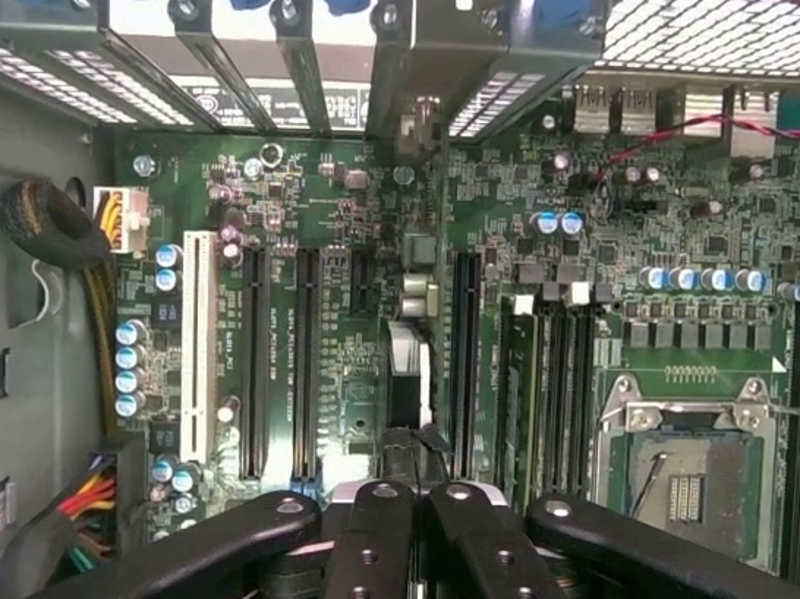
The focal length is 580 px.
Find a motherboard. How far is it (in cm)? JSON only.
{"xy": [566, 292], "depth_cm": 22.1}
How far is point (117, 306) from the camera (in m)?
0.221
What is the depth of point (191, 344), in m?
0.212
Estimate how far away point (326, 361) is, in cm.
22.7
